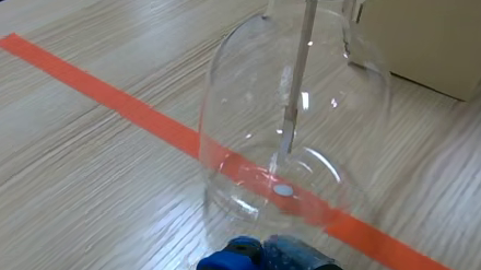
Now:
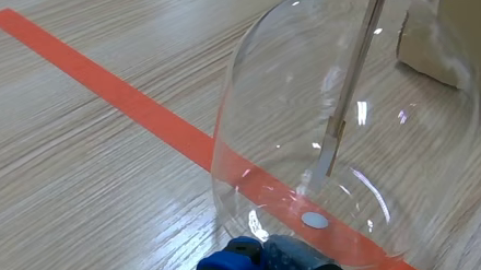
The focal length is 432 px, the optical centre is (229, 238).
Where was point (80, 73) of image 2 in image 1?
[82, 85]
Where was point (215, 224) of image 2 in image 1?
[205, 197]
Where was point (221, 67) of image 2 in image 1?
[200, 73]
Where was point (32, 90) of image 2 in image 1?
[43, 101]
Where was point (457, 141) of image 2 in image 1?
[397, 122]
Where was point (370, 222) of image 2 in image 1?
[326, 188]
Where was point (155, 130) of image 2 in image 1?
[150, 128]
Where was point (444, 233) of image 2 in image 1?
[386, 193]
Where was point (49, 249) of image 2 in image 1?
[74, 225]
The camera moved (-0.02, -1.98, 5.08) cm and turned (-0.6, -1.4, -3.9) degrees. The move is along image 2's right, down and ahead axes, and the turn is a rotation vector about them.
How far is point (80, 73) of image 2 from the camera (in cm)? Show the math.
Match in image 1: (82, 85)
Lens distortion: small
With the camera's turn undone = (82, 85) rotated by (0.6, 1.4, 3.9) degrees = (104, 72)
Disparity in x = 104 - 80 = 24 px
Pixels from centre = 104 - 229 = -125 px
Depth = (focal length · move right - pixels from centre · move ahead) / disparity = (432 · (-0.02) - (-125) · 5.08) / 24 = (-8.64 - (-635)) / 24 = 626.36 / 24 = 26.1 cm
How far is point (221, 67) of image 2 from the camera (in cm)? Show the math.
Match in image 1: (200, 73)
Lens distortion: small
With the camera's turn undone = (200, 73) rotated by (0.6, 1.4, 3.9) degrees = (222, 67)
Disparity in x = 222 - 221 = 1 px, too small to triangulate
Estimated depth ≈ 27.1 cm
